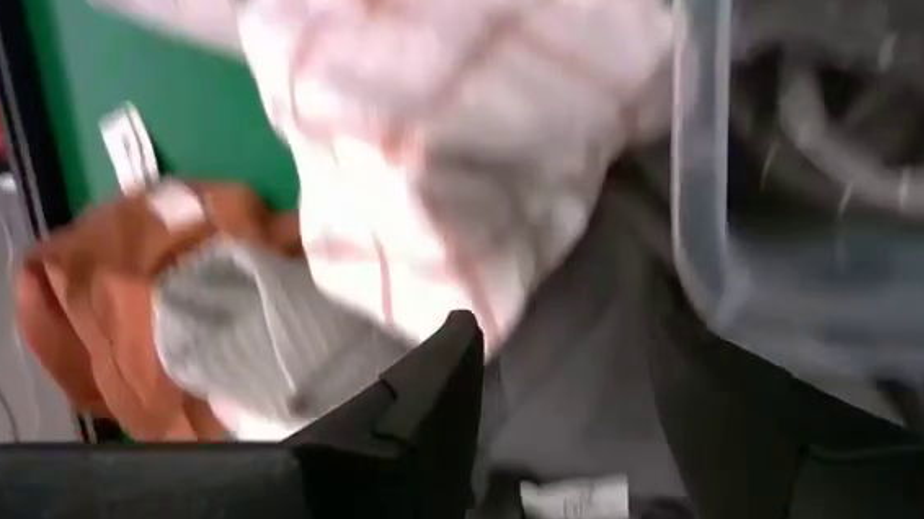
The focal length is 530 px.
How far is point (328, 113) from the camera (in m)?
0.186
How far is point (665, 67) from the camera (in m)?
0.192
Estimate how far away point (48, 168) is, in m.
0.359
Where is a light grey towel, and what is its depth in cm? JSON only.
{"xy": [262, 346], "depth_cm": 23.9}
